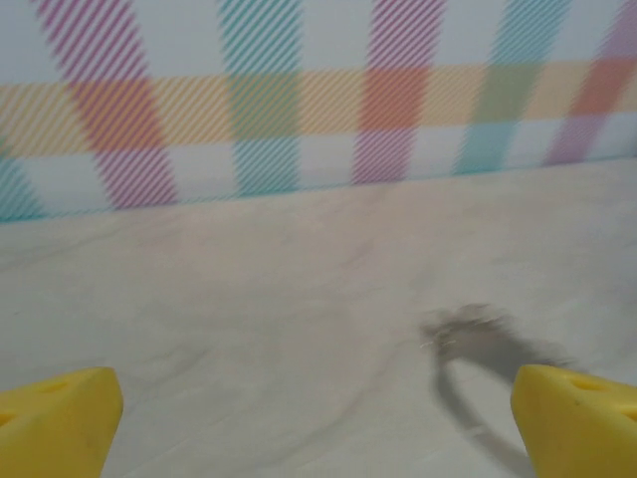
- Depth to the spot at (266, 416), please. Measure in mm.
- 338 mm
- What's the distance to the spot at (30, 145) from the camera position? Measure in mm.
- 463 mm
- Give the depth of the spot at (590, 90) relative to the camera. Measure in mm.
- 596 mm
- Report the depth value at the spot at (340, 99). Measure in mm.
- 514 mm
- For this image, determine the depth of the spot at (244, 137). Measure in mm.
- 520 mm
